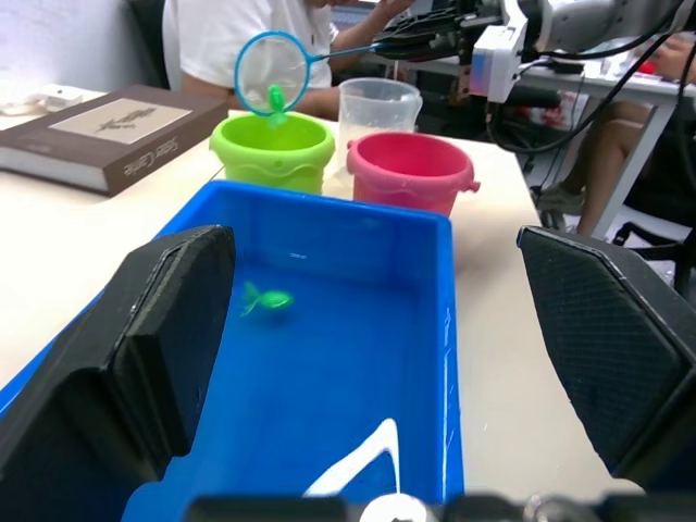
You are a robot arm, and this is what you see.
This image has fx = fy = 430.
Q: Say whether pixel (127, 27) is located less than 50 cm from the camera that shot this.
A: No.
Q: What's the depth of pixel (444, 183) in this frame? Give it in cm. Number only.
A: 33.8
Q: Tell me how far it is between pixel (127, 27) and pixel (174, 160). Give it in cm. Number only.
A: 49.6
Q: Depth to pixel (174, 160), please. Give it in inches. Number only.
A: 21.6
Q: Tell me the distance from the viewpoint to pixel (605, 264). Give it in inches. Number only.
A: 2.7
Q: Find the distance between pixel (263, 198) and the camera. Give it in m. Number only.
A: 0.324
